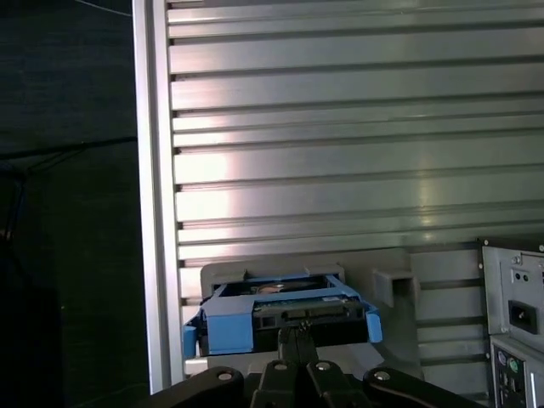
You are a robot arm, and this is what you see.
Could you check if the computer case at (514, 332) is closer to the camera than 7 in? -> No.
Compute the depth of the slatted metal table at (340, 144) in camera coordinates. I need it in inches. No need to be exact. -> 14
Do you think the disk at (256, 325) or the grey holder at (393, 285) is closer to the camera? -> disk
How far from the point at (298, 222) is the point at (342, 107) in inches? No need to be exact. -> 5
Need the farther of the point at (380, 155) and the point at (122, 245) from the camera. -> point at (122, 245)
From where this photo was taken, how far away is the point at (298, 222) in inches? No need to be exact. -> 14
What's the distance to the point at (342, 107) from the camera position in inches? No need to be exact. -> 14
